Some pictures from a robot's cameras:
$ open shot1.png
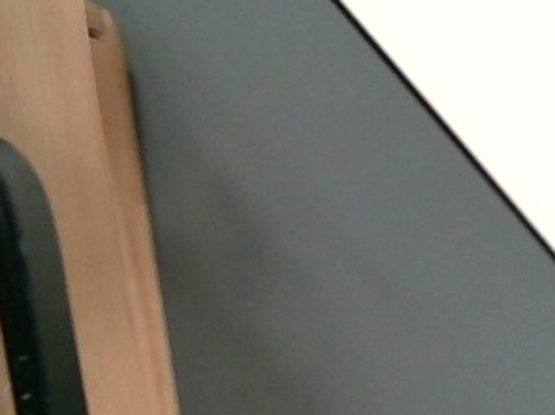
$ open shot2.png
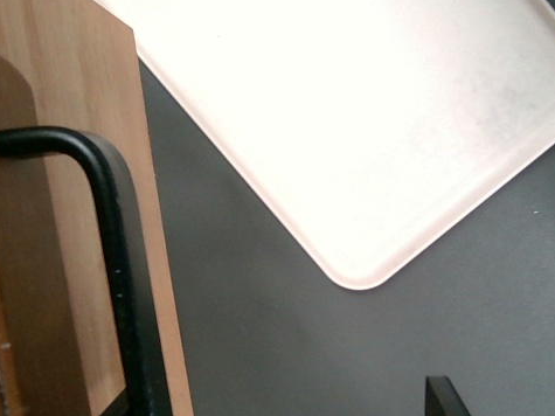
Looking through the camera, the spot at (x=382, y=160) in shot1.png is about 15.1 inches away.
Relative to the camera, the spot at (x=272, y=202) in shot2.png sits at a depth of 15.5 inches.
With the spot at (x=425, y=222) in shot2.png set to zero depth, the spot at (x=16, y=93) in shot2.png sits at -8.9 inches.
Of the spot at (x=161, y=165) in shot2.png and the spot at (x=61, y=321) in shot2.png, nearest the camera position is the spot at (x=61, y=321) in shot2.png.
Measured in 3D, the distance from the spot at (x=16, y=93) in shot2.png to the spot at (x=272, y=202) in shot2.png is 10.2 inches.
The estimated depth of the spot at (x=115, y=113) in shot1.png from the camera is 15.3 inches.
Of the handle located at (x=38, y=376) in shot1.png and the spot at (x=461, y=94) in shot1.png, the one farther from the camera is the spot at (x=461, y=94) in shot1.png.
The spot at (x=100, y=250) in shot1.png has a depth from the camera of 9.7 inches.
